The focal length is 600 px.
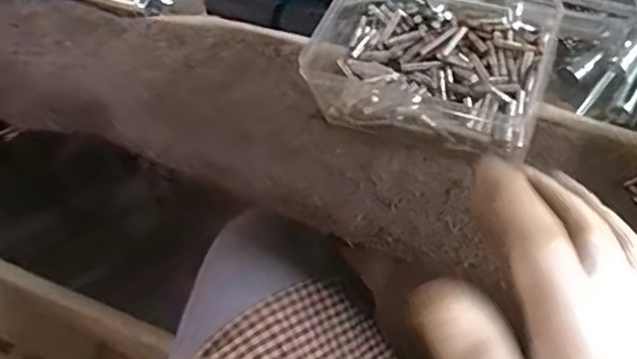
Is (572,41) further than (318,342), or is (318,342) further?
(318,342)

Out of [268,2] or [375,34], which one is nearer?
[375,34]

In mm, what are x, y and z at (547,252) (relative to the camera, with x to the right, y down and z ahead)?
(80, 26, 200)

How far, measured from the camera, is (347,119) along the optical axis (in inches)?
15.42

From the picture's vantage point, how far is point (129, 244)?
1.150 metres

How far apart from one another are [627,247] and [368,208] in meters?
0.187

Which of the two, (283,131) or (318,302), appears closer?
(283,131)

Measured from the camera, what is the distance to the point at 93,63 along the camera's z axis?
489 millimetres

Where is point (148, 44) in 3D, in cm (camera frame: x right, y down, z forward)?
(-12.7, -10.5, 48.6)

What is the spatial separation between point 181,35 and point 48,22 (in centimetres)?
11.8

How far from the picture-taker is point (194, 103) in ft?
1.457

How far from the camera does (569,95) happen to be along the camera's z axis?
1.267 feet

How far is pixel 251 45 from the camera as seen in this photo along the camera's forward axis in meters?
0.451

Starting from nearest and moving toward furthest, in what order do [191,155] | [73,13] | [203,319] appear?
[191,155] → [73,13] → [203,319]

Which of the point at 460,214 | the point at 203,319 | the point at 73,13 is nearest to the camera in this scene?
the point at 460,214

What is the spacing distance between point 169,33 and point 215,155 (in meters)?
0.115

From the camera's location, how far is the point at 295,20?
454 millimetres

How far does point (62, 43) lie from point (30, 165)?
28.92 inches

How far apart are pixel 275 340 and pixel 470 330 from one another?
0.343 meters

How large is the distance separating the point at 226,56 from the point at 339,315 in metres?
0.248

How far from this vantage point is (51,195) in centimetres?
116.2

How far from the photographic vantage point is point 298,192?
41.0cm

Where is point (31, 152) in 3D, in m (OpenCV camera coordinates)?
(-0.491, -0.053, 1.169)
